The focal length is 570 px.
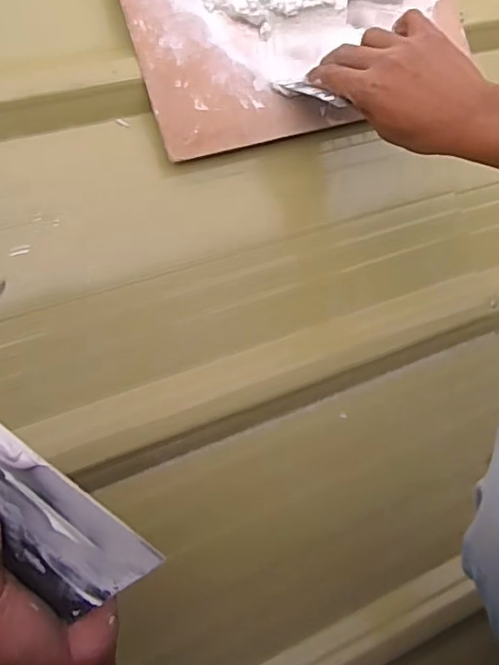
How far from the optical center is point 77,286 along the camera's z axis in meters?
0.459

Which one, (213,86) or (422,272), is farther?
(422,272)

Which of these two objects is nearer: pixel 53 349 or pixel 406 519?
pixel 53 349

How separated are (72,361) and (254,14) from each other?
12.92 inches

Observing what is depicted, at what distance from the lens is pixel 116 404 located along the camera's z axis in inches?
18.33

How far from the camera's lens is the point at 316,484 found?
1.755 ft

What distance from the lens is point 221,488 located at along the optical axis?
1.666 ft

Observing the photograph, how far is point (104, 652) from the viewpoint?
0.336 meters

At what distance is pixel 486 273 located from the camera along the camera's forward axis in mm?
572

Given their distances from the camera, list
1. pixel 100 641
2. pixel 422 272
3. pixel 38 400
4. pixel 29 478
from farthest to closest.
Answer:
pixel 422 272
pixel 38 400
pixel 100 641
pixel 29 478

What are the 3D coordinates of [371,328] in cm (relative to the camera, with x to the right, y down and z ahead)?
(11.8, -0.4, 54.8)

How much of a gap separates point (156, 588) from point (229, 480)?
10.5 centimetres

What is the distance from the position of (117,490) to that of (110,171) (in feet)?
0.857

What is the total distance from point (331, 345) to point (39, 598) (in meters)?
0.316

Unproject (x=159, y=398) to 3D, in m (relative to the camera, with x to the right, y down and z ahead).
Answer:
(-0.076, 0.055, 0.482)

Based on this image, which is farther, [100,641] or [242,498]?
[242,498]

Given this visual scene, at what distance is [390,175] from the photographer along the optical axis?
1.803 ft

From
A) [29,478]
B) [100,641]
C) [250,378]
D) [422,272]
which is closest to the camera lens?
[29,478]

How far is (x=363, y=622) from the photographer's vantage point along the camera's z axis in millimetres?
544

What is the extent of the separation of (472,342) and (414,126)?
0.852 feet

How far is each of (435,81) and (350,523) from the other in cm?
38.9

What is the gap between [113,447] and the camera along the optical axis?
1.501 feet

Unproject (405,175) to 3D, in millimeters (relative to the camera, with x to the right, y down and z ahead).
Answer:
(155, -156, 554)
